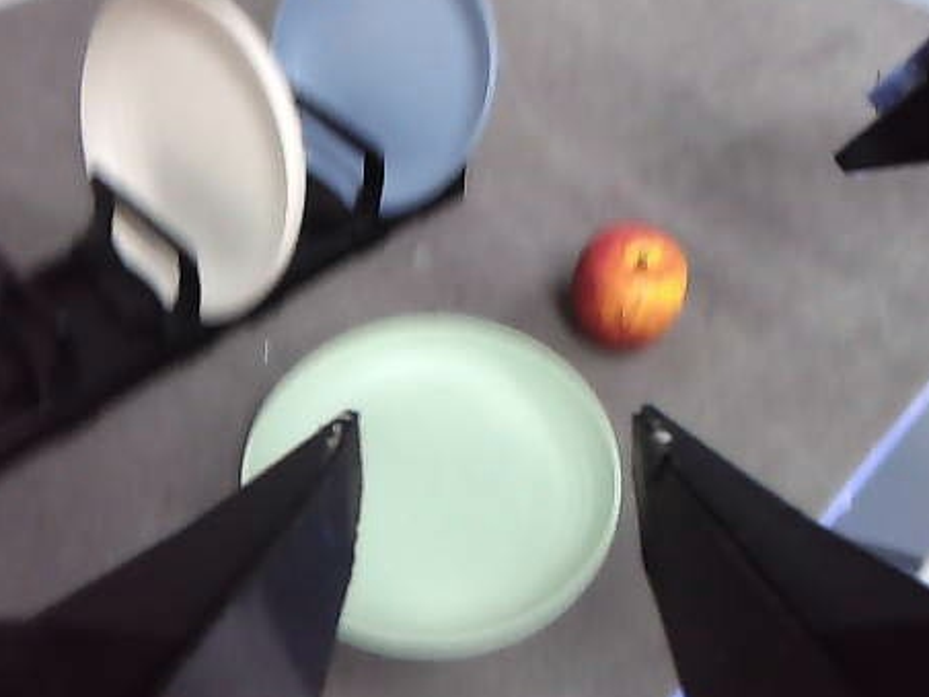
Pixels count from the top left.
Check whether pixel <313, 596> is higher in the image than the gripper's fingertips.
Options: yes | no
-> no
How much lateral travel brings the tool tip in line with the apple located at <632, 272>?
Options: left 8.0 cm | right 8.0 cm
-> right 8.0 cm
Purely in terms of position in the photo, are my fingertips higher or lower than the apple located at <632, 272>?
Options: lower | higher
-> lower
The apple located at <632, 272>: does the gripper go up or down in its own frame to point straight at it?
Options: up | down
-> down
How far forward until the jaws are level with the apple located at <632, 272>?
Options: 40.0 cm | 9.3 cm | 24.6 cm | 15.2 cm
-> 40.0 cm
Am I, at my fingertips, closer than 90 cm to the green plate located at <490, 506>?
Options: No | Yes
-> Yes
